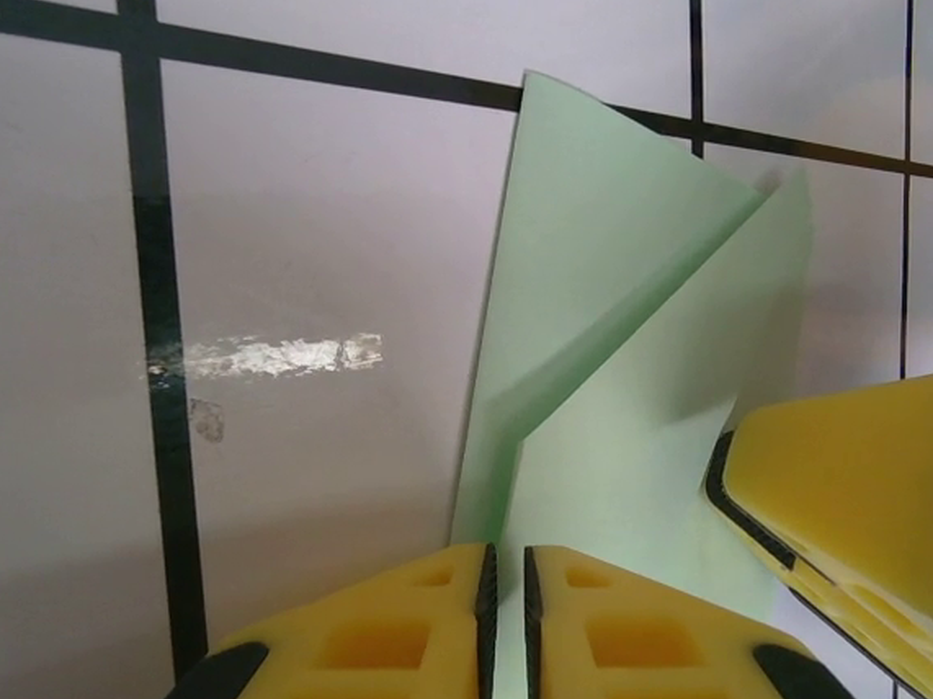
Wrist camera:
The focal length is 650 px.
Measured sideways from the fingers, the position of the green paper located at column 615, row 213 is 0.019 m right.
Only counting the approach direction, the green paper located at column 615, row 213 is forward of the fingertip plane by 0.047 m.
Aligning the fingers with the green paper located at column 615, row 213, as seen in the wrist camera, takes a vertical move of 0.041 m up.
